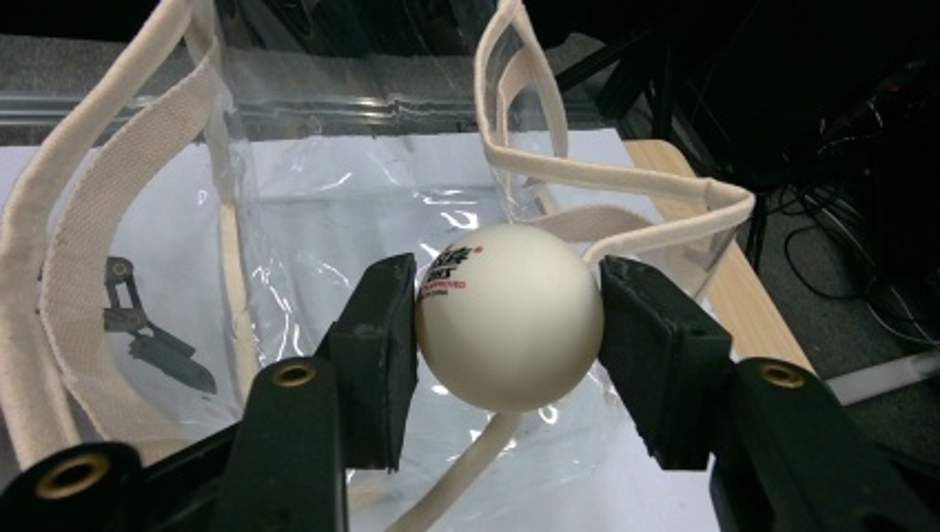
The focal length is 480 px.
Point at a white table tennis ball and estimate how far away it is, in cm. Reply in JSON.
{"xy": [511, 311], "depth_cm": 8.3}
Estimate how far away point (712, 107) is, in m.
1.393
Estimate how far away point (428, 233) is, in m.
0.362
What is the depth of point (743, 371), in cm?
6.8
